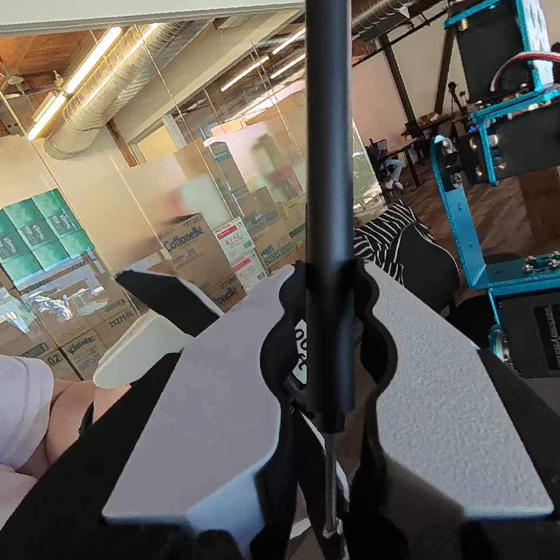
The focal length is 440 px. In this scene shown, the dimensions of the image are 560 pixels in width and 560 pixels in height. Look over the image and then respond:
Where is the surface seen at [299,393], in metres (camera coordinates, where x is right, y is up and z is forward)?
(0.013, -0.067, 0.252)

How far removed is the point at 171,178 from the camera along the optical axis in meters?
2.79

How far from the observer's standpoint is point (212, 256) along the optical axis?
289.4 cm

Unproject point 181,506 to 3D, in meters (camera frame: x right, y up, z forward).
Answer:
(-0.014, -0.034, 0.065)

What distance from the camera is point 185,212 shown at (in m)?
2.82

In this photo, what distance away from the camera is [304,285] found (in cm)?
13.4

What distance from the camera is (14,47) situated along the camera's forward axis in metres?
4.06

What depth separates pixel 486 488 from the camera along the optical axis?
62 mm

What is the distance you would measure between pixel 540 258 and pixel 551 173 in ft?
11.46

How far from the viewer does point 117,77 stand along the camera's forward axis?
429.6 cm

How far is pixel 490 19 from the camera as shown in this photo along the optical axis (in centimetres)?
14.1

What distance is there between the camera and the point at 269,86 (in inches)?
158.65

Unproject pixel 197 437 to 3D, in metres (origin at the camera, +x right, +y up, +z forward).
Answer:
(-0.014, -0.027, 0.076)

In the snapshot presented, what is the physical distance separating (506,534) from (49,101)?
5.08m
